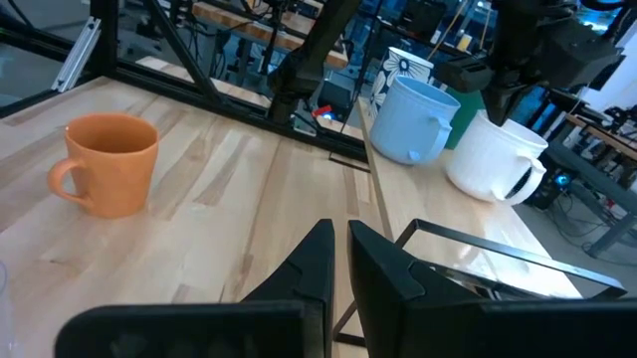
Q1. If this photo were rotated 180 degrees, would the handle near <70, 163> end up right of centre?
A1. yes

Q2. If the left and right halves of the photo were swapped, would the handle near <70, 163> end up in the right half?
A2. yes

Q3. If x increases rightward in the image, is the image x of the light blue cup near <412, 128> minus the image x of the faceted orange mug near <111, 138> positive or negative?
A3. positive

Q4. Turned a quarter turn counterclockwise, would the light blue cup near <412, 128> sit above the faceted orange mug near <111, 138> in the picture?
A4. yes

